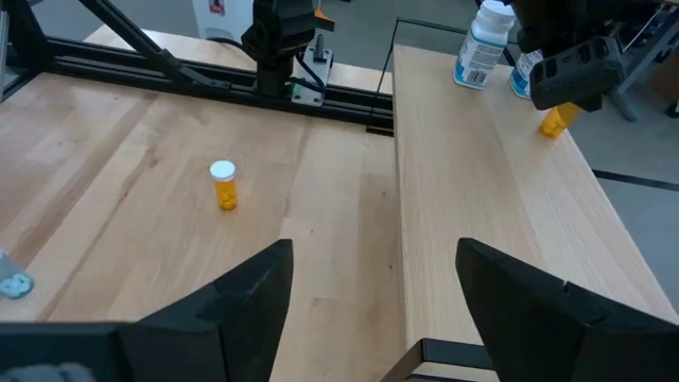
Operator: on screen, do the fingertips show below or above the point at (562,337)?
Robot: above
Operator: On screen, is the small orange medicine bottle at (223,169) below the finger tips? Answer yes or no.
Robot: no
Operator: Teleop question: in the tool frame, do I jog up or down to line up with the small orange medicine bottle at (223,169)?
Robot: down
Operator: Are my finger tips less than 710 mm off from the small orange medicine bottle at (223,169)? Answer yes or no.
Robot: yes
